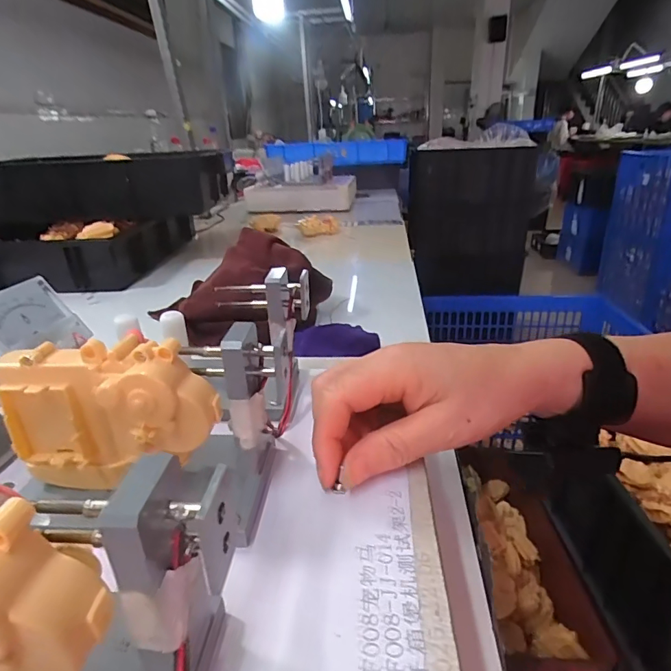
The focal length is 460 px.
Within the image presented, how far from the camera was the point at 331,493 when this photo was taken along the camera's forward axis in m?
0.23

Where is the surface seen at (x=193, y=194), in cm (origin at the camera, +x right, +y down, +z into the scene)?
(-27.4, -27.2, 87.9)

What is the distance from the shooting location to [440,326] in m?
1.68

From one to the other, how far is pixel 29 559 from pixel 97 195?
0.87 metres

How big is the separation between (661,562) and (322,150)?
1695 mm

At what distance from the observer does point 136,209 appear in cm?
86.9

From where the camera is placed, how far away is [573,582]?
831 mm

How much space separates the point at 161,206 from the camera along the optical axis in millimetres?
878

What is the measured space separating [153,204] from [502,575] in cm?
95.6

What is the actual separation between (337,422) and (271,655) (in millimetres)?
101

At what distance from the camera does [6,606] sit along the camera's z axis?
0.352 ft

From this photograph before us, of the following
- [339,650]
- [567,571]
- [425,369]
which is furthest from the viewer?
[567,571]

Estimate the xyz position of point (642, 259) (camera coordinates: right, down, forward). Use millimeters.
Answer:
(1568, -387, 2324)

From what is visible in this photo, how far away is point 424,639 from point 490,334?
1.61 metres

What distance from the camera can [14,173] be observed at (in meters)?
0.81

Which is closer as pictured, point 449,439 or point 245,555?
point 245,555

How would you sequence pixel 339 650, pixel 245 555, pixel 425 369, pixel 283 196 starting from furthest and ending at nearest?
pixel 283 196 > pixel 425 369 > pixel 245 555 > pixel 339 650

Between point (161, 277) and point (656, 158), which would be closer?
point (161, 277)

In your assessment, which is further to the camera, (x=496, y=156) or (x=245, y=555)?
(x=496, y=156)

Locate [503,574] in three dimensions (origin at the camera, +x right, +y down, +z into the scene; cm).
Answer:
(31.3, 44.5, 84.7)

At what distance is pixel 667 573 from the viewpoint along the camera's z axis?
0.59m

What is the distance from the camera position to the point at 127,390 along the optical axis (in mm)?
194

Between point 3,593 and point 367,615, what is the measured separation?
11.9cm
